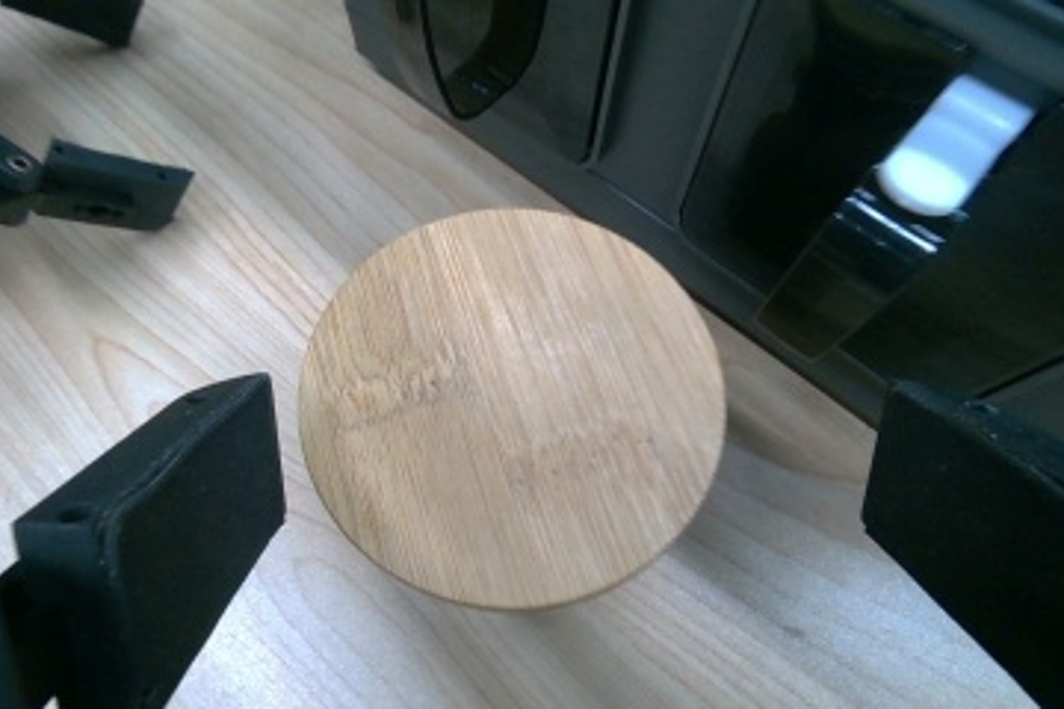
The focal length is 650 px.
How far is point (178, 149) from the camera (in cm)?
25.4
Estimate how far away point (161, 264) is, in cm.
23.2
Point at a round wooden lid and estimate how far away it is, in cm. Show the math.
Position in the image: (512, 376)
Edges: (302, 409), (722, 409)
Span in the image = 722 - 302 = 420 px
Actual span ≈ 7.5 cm
Depth = focal length * actual span / span in the image = 650 * 7.5 / 420 = 11.6 cm
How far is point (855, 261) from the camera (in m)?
0.12
